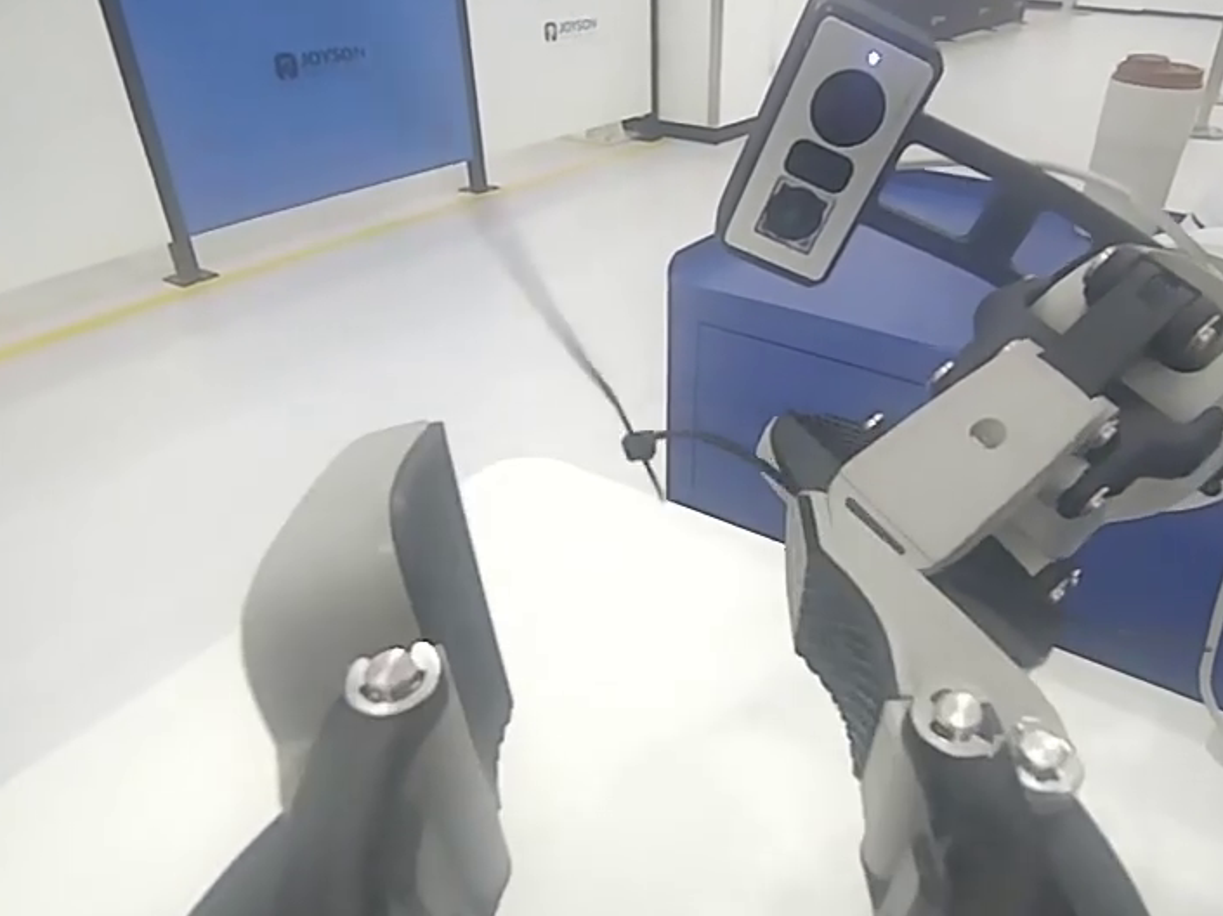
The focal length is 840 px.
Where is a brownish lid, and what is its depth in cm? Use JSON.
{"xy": [1159, 73], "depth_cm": 69.2}
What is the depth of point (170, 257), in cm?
296.4
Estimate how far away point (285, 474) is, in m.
1.90
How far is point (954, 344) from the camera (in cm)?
57.5
